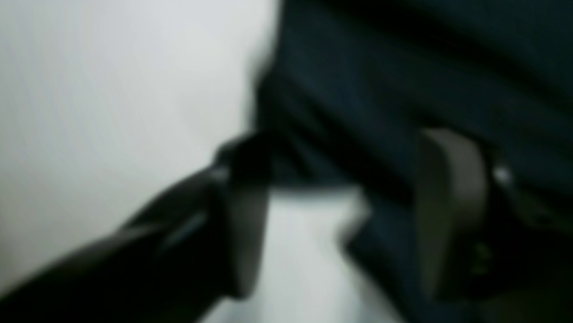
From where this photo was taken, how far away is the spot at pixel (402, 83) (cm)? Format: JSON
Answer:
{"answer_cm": 17.9}
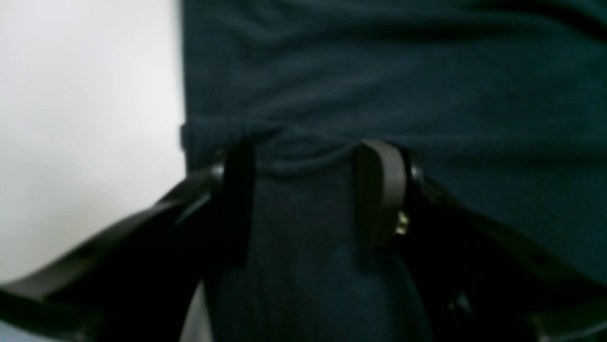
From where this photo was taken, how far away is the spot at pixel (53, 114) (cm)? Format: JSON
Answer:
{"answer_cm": 11.5}
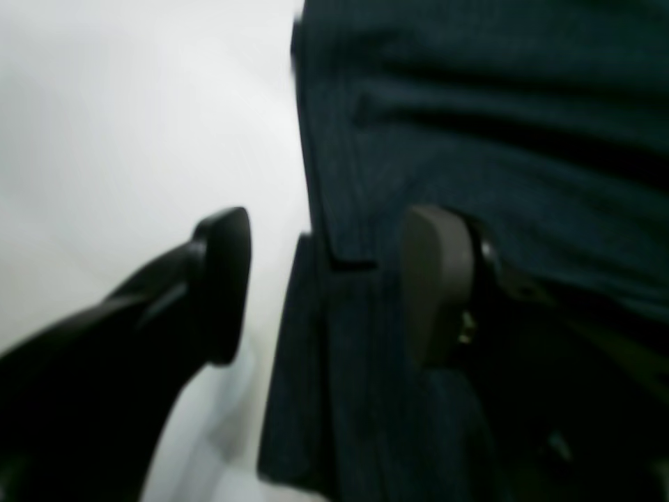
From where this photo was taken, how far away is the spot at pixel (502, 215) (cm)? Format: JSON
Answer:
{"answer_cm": 16.0}
